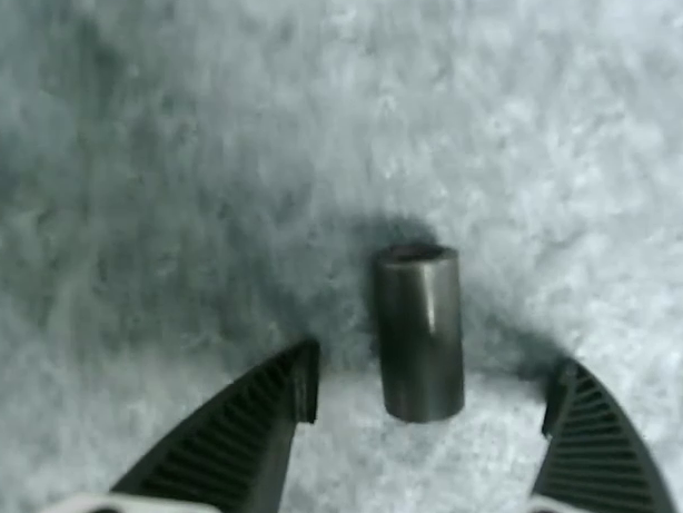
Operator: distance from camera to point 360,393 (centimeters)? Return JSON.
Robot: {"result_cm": 12.0}
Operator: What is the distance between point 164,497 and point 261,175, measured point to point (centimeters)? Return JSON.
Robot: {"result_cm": 6.3}
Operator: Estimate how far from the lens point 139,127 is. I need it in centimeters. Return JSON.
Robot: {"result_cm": 10.7}
